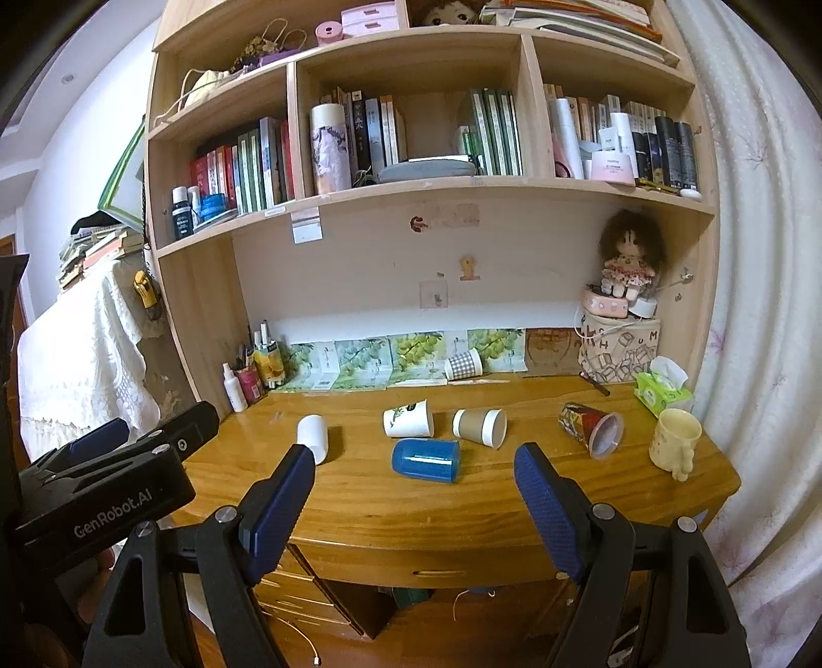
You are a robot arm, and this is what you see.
Under the convention that brightness falls off with distance from the lens in a depth image, which object shows up more dimly, the leaf-print paper cup at (407, 418) or the cream mug?
Answer:
the leaf-print paper cup
Which arrow key, right or left, moves a cursor on this image from the cream mug toward the leaf-print paper cup at (407, 418)?
Answer:
left
Would the leaf-print paper cup at (407, 418) need a longer hook than the cream mug to pull it in to the camera?
Answer:
yes
From the camera's view, which side of the blue cup at (426, 459) faces away from the cream mug, right or left, so a sideways reach there won't hit the cream mug?
Answer:
left
